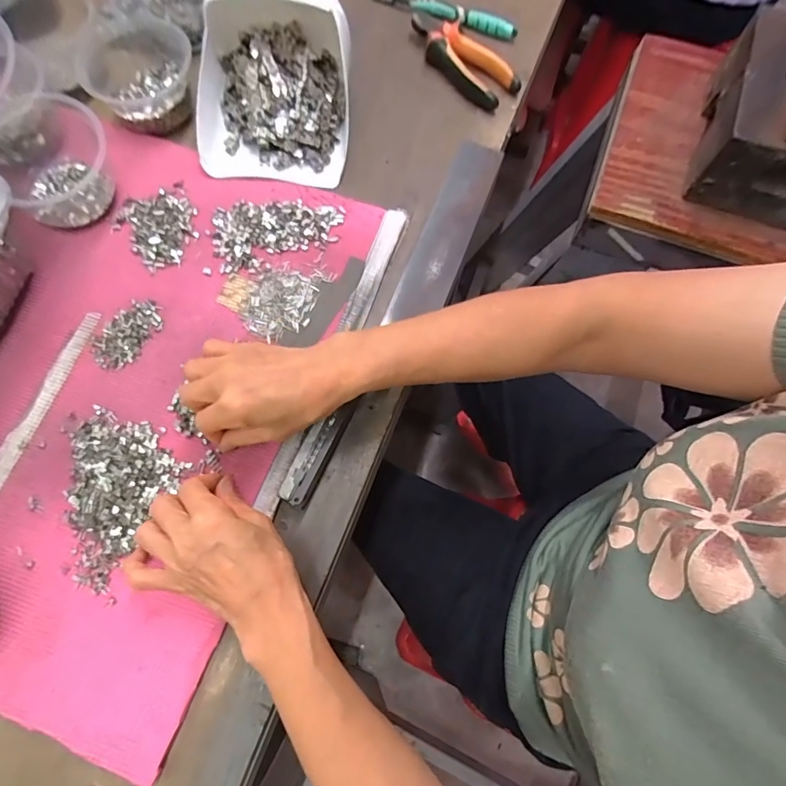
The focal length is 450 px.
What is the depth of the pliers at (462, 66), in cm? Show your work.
Edge pixels: (414, 14), (511, 95)
Real span across the view ≈ 14.6 cm
Apparent span = √((511 − 414)² + (95 − 14)²) = 126 px
Distance from the camera = focal length × real span / apparent span = 450 × 14.6 / 126 = 52.1 cm
